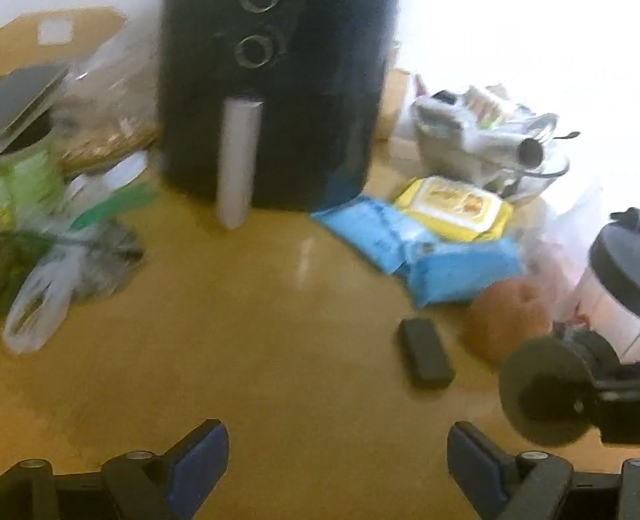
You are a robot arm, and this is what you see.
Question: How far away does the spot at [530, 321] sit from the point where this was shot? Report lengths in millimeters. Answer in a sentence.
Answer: The camera is separated from the spot at [530, 321] by 388 millimeters.

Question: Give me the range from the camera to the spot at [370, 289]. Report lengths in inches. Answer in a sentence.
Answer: The distance from the camera to the spot at [370, 289] is 18.7 inches.

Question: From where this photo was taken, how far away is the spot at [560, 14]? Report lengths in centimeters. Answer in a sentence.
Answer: The distance between the lens and the spot at [560, 14] is 67.0 centimeters.

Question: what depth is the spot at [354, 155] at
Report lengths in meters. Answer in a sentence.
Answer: The camera is separated from the spot at [354, 155] by 0.539 meters.

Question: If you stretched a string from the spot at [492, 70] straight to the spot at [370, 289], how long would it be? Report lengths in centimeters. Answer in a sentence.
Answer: The distance from the spot at [492, 70] to the spot at [370, 289] is 49.7 centimeters.

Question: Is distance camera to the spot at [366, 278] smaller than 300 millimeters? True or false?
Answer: false

